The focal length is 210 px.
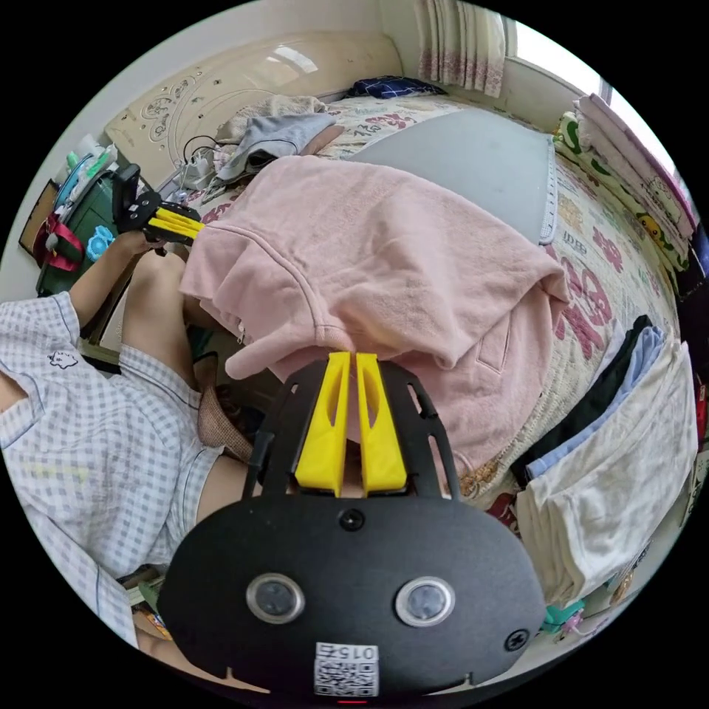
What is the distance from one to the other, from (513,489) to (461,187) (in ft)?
2.263

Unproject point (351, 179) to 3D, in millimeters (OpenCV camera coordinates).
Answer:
(6, -407, 368)

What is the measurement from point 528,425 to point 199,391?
0.922 m

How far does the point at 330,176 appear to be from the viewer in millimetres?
376

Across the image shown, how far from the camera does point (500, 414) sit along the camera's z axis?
10.83 inches

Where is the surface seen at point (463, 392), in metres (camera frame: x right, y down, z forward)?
(0.172, 0.049, 0.284)

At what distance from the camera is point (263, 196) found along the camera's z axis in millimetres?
402

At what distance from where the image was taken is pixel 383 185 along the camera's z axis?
0.355 metres

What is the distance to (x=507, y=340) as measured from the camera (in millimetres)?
293

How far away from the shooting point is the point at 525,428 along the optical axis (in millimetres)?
286

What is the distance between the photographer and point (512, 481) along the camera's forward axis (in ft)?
0.919

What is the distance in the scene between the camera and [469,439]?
0.275 m

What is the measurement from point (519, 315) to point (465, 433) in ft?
0.781

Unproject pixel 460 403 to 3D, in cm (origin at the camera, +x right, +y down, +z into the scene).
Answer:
(16.6, 6.5, 28.1)

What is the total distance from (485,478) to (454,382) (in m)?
0.204

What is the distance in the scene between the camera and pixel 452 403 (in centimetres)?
28.4

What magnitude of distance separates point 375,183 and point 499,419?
0.520 m
